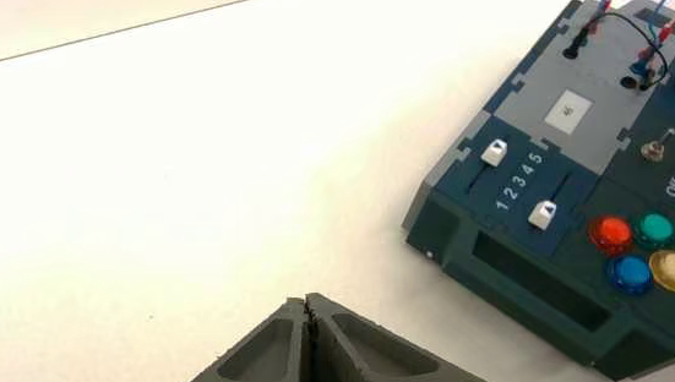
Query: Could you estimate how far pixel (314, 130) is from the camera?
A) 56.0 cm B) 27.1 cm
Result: A)
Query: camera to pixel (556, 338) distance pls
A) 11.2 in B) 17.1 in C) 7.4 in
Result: B)
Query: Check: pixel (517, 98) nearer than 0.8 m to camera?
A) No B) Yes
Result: B)
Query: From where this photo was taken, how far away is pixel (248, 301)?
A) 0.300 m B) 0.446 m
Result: B)
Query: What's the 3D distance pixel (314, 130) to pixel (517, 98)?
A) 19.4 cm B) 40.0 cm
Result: A)
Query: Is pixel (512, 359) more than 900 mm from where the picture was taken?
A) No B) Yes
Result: A)
